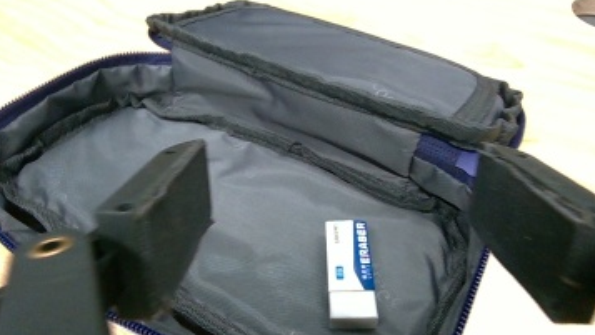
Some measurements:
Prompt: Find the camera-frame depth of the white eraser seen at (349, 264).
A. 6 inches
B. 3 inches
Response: A

